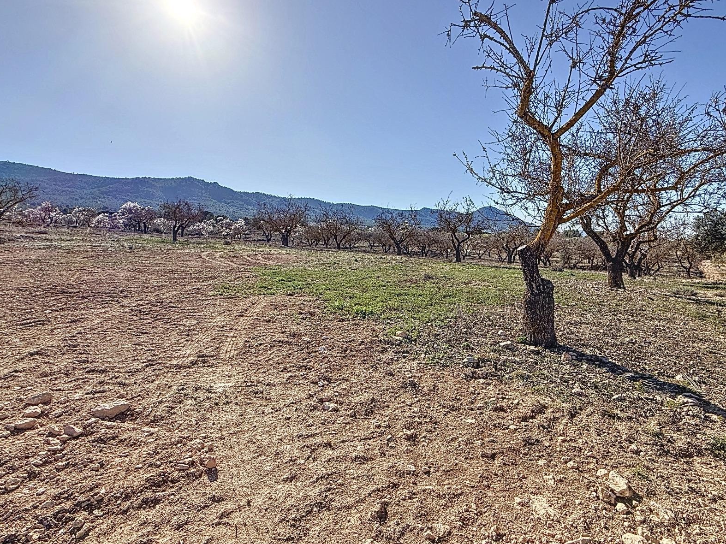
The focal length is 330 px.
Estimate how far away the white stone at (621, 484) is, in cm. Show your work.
Opposite edges: (608, 474), (632, 496)
True size ≈ 24.3 cm
Size in the image = √((632 - 608)² + (496 - 474)²) = 33 px
Distance = focal length · true size / size in the image = 330 · 24.3 / 33 = 243.0 cm
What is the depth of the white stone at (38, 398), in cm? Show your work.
Opposite edges: (24, 402), (52, 395)
True size ≈ 28.6 cm
Size in the image = √((52 - 24)² + (402 - 395)²) = 29 px
Distance = focal length · true size / size in the image = 330 · 28.6 / 29 = 325.4 cm
